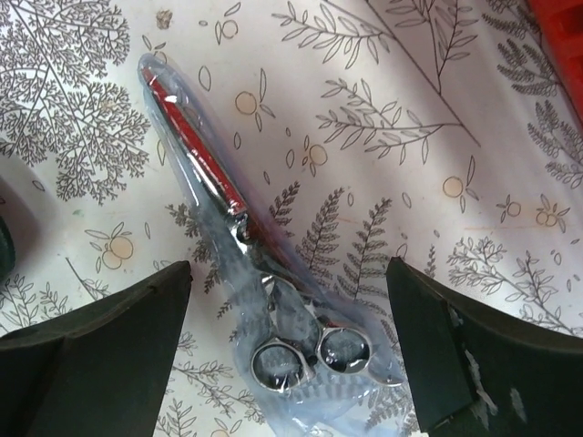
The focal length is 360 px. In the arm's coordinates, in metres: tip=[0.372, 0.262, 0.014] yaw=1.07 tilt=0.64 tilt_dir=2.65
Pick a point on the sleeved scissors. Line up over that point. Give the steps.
Sleeved scissors: pixel (282, 364)
Spot straight below the gripper: (288, 266)
Gap right in the image ≈ -0.003 m
Gap up in the image ≈ -0.048 m
Image right, in the arm's axes = (cos(yaw), sin(yaw)) = (cos(1.07), sin(1.07)) = (0.480, 0.877)
Image up, in the arm's axes = (-sin(yaw), cos(yaw)) = (-0.877, 0.480)
Move = gap right × image right + gap up × image up = -0.003 × (0.480, 0.877) + (-0.048) × (-0.877, 0.480) = (0.041, -0.026) m
Goal = tip + move = (0.372, 0.262) + (0.041, -0.026) = (0.413, 0.236) m
Length of the move = √(0.041² + (-0.026)²) = 0.049 m
Already lined up (within 0.02 m)? 0.049 ≥ 0.02, so no
